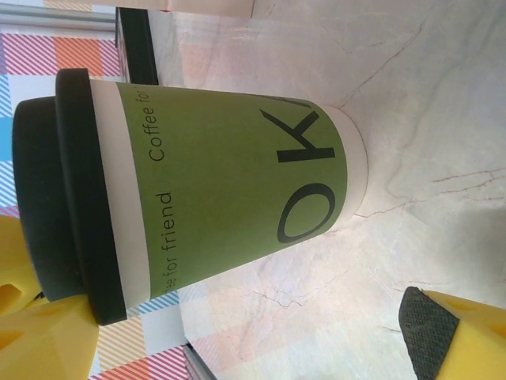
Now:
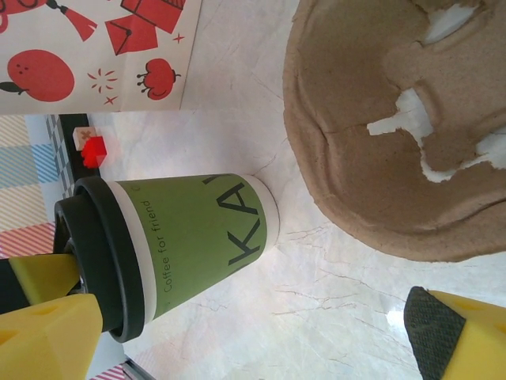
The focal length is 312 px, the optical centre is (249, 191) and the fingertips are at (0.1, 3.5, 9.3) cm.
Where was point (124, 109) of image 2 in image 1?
[174, 8]
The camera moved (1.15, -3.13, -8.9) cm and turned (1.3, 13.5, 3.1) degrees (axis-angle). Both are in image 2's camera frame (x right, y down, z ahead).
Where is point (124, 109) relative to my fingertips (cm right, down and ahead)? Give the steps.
In image 1: (174, 8)
Lens distortion: small
With the camera's turn undone = (174, 8) rotated by (-1.3, -13.5, -3.1) degrees = (81, 7)
Parallax in y = 7 - 109 = -102 px
Pixels from centre = 7 - 191 = -184 px
Depth = (focal length · move down - pixels from centre · move ahead) / parallax = (312 · (-3.13) - (-184) · (-8.9)) / (-102) = (-976.56 - 1637.6) / (-102) = -2614.16 / (-102) = 25.6 cm
Right of the camera = (x - centre x) · depth / focal length = (124 - 249) · 25.6 / 312 = -10.3 cm
Down from the camera = (y - centre y) · depth / focal length = (109 - 191) · 25.6 / 312 = -6.7 cm
Offset = (right, down, depth) - fingertips = (-10.3, -6.7, 25.6) - (0.1, 3.5, 9.3) = (-10.4, -10.2, 16.3) cm
Is that point where the fingertips would close? no
